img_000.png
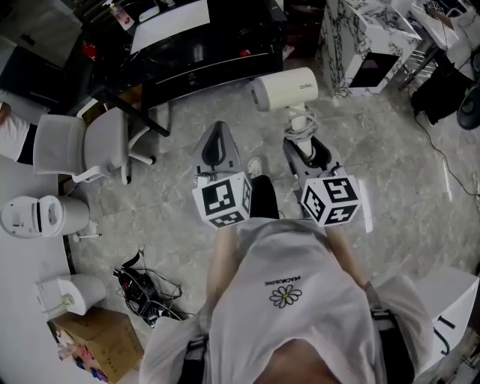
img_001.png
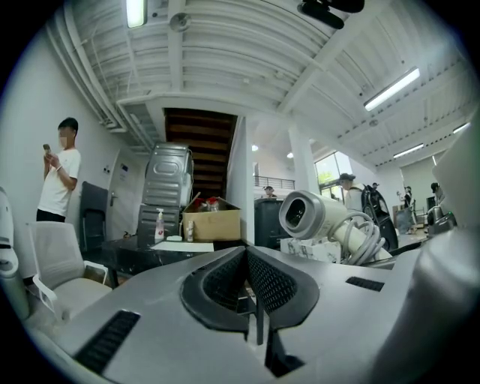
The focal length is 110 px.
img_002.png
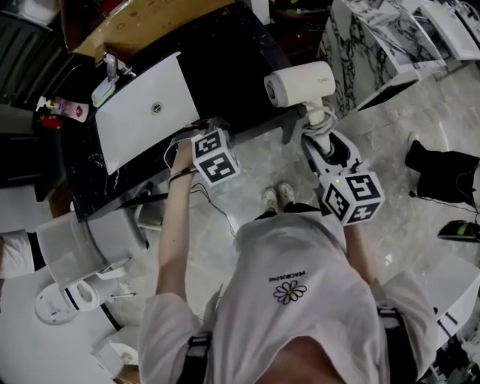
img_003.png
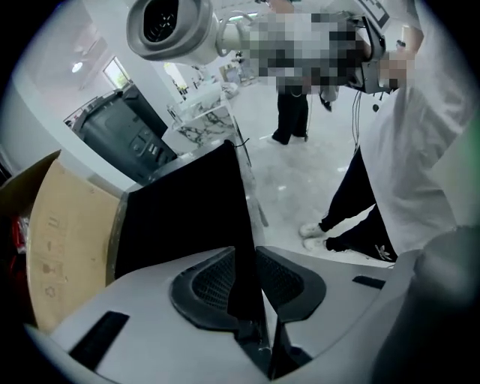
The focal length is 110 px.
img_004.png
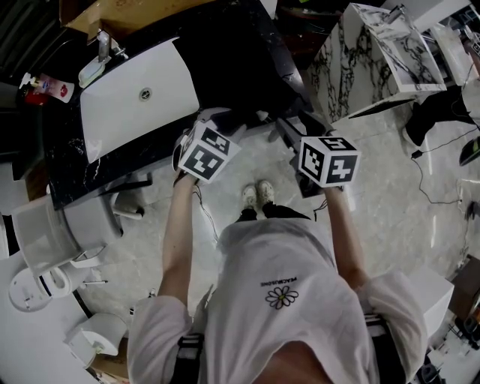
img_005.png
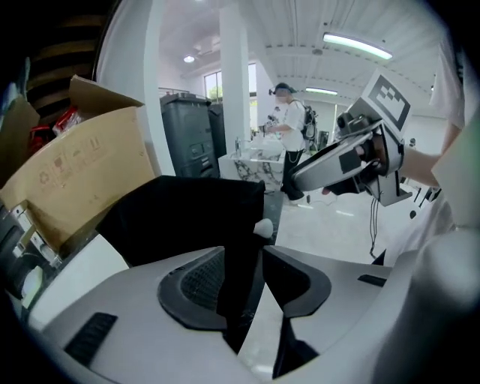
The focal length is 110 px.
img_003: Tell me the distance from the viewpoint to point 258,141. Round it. 153 cm
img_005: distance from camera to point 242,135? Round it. 116 cm
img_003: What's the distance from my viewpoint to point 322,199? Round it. 98 cm
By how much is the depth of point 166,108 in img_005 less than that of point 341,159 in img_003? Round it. 44 cm
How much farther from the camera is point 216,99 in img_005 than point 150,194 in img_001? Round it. 373 cm
